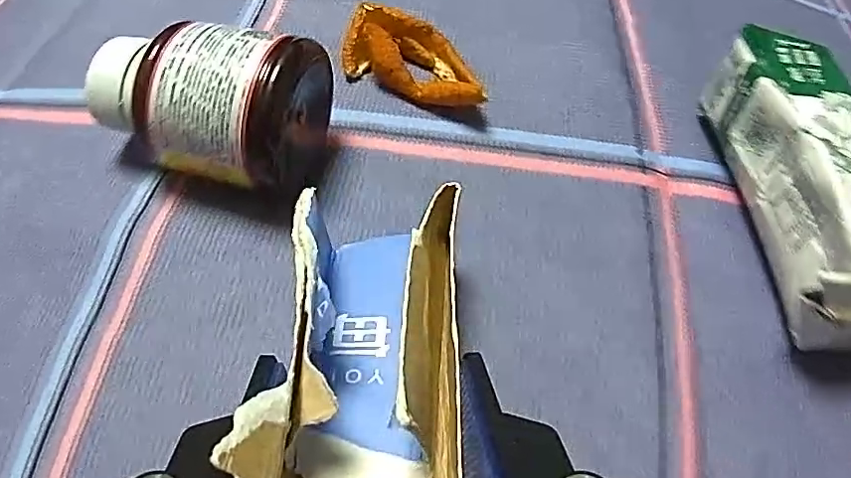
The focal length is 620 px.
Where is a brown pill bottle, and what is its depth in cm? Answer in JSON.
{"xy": [224, 102], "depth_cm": 15.0}
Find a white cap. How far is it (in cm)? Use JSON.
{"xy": [108, 84], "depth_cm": 16.6}
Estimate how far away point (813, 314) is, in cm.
12.7
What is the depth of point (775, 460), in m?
0.125
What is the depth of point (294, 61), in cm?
15.5
